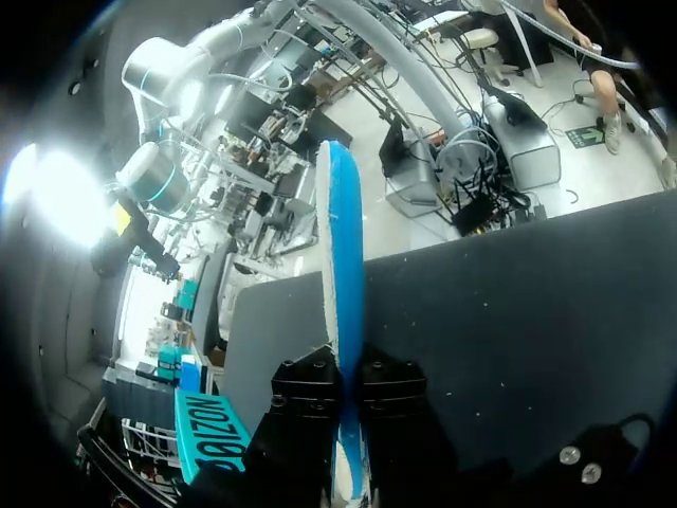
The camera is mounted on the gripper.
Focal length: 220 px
I'd like the distance from the camera to the spot at <162, 322>. It's about 3.32 m away.
How far off is the spot at <251, 122> from whoever took this picture? Close to 1.62 m.
Which one is farther, camera-wise: the spot at <478, 288> or the spot at <252, 187>? The spot at <252, 187>, I'd say.
Who's farther from the camera here, the spot at <273, 95> or the spot at <317, 138>? the spot at <273, 95>
Give the depth of the spot at <523, 342> relative to the camera. It's about 0.12 m away.
Calculate the distance from the spot at <478, 288> to the spot at <523, 342>. That's roughly 0.06 m.
